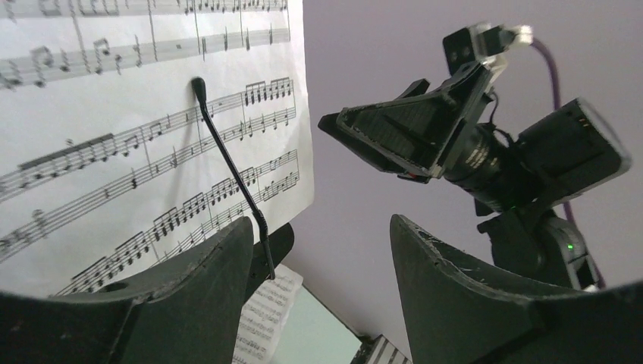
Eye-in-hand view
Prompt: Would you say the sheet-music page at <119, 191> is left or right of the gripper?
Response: left

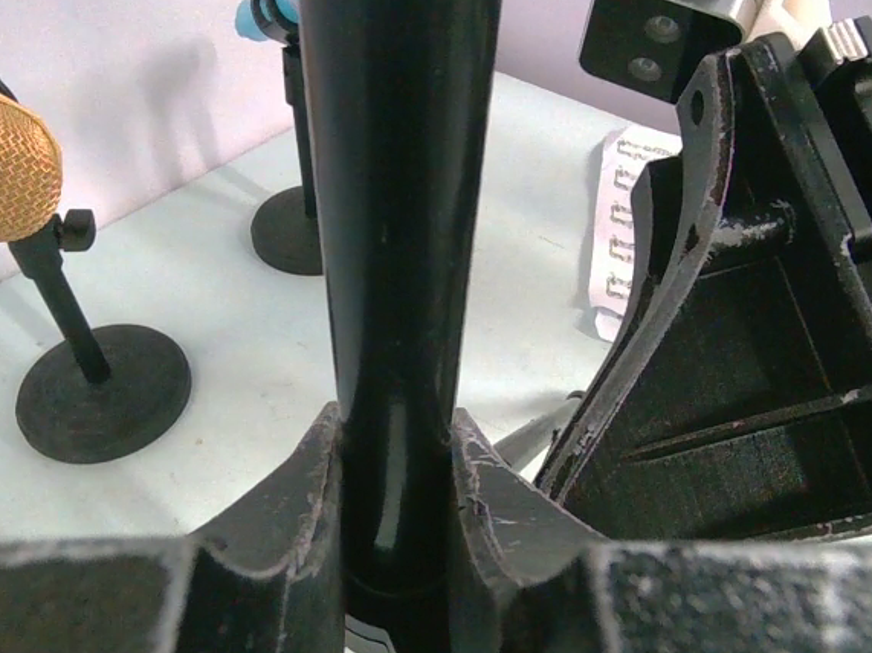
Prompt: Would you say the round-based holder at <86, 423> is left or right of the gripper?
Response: left

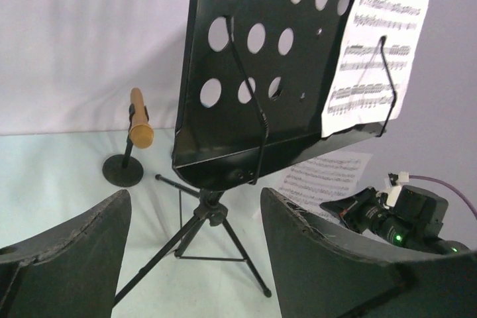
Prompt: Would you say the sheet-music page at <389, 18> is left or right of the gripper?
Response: right

